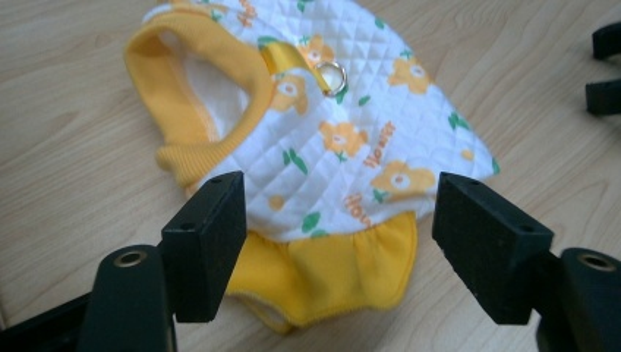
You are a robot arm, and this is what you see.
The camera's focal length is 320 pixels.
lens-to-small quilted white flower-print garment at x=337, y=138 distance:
0.18 meters
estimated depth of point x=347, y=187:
0.16 meters
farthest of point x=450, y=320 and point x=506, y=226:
point x=450, y=320
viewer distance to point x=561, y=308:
0.06 meters
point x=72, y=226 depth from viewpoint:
0.16 meters
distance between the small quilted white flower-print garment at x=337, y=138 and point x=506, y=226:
0.12 meters
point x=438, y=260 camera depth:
0.16 meters
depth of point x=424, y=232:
0.17 meters
